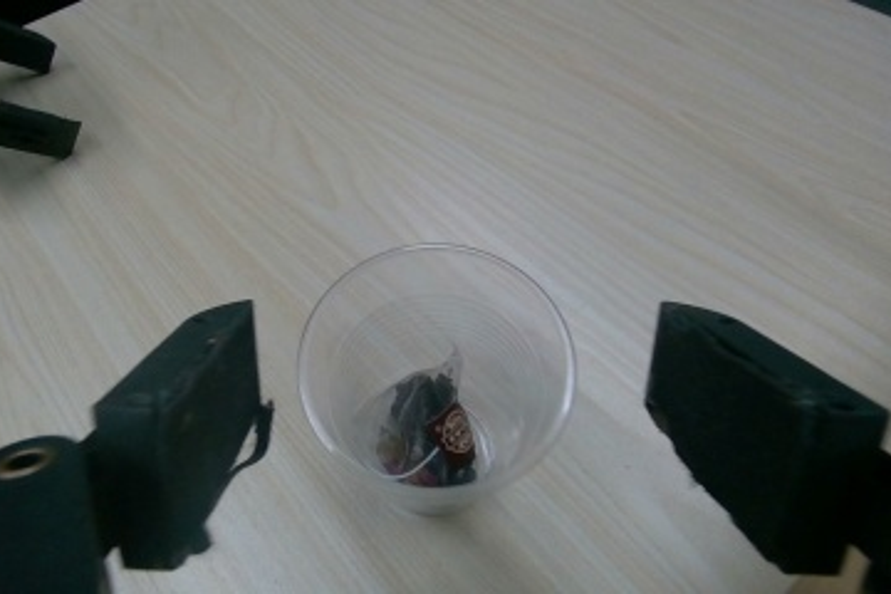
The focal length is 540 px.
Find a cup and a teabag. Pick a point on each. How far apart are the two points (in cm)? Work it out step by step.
Cup: at (434, 313), depth ≈ 17.4 cm
Teabag: at (426, 441), depth ≈ 19.0 cm
Gap in the image plane ≈ 4.6 cm
Depth gap = 19.0 - 17.4 = 1.6 cm
Total distance = sqrt(gap in the image plane^2 + depth gap^2) = sqrt(4.6^2 + 1.6^2) = 4.9 cm
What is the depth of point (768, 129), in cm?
30.2
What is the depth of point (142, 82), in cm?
35.2
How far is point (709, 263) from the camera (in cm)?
25.8
